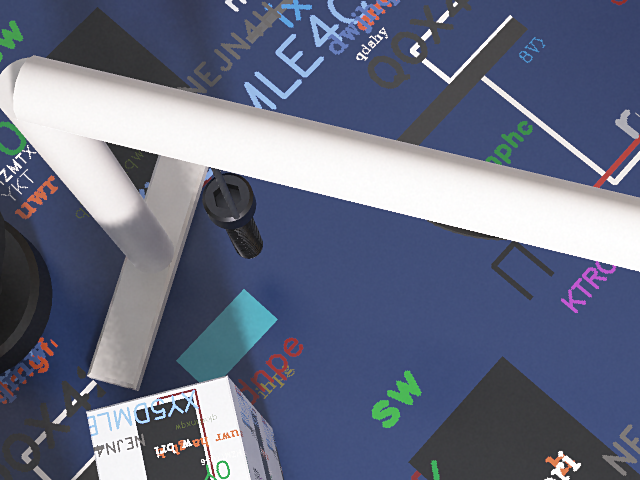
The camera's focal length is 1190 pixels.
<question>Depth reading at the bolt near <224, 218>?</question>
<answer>About 568 millimeters.</answer>
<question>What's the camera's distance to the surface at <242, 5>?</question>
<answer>About 756 millimeters.</answer>
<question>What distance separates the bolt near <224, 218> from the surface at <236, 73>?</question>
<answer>About 199 millimeters.</answer>
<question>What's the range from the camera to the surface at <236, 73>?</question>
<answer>About 744 millimeters.</answer>
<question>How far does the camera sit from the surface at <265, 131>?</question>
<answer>About 441 millimeters.</answer>
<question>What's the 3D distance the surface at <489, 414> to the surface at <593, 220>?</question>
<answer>About 275 millimeters.</answer>
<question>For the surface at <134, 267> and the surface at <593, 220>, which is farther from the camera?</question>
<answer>The surface at <134, 267>.</answer>
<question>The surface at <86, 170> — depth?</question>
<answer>About 526 millimeters.</answer>
